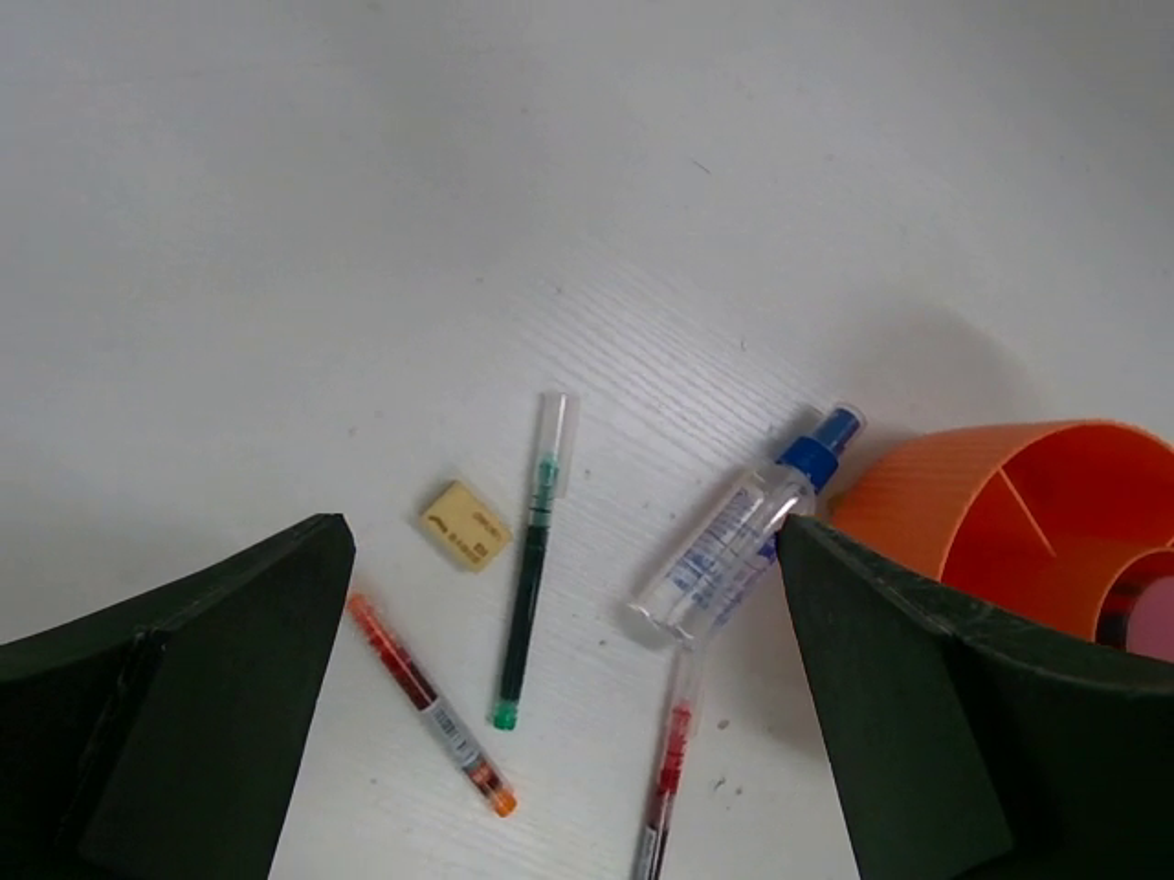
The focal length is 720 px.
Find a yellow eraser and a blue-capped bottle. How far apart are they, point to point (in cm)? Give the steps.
Yellow eraser: at (465, 525), depth: about 28.2 cm
Blue-capped bottle: at (734, 550), depth: about 31.9 cm
Gap across the image: about 11.4 cm
Depth gap = 31.9 - 28.2 = 3.7 cm
Total distance = sqrt(gap across the image^2 + depth gap^2) = sqrt(11.4^2 + 3.7^2) = 12.0 cm
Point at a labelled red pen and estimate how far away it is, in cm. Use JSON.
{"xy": [426, 703], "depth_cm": 28.3}
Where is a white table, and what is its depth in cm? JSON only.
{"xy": [276, 220], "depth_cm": 27.2}
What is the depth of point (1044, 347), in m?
0.371
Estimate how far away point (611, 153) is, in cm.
30.8
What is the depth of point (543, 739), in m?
0.302
